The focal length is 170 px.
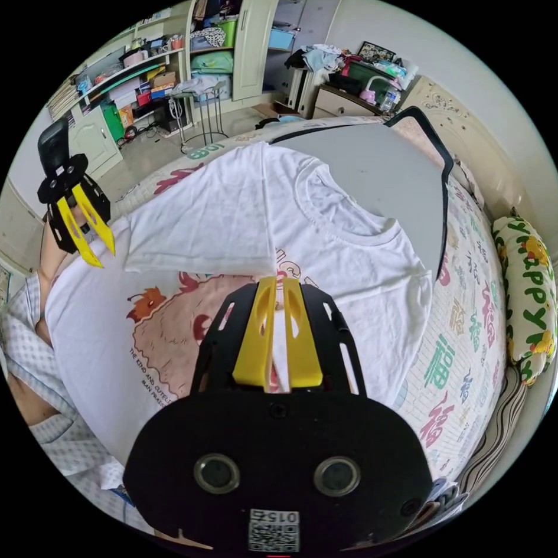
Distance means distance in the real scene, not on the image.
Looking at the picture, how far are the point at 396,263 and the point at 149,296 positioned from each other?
1.356 ft

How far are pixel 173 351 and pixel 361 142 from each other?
783mm

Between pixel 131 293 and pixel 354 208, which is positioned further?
pixel 354 208

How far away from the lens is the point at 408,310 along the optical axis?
0.227 meters

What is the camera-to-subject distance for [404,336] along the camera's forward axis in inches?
8.45

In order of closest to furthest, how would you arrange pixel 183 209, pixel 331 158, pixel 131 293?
pixel 131 293
pixel 183 209
pixel 331 158

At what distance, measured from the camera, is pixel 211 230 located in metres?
0.237

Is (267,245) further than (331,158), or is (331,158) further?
(331,158)

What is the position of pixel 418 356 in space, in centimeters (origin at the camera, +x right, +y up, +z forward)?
(26.8, -14.6, 22.8)

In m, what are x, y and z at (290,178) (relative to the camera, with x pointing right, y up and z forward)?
(0.022, 0.200, 0.298)

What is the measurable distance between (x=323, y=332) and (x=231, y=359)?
4.4 centimetres

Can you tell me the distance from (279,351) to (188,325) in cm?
11.9

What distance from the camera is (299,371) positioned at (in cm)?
6.0

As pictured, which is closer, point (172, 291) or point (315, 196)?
point (172, 291)

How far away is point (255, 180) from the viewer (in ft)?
0.934

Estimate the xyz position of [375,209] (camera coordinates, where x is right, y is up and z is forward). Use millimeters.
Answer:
(211, 153, 310)

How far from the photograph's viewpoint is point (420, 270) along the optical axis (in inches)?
10.20

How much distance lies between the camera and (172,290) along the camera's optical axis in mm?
198

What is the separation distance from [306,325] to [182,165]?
441 millimetres

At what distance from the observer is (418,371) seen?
21.8 centimetres

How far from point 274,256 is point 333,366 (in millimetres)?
191

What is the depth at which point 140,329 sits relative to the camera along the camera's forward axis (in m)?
0.174

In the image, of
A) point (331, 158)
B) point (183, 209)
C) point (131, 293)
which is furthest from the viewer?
point (331, 158)
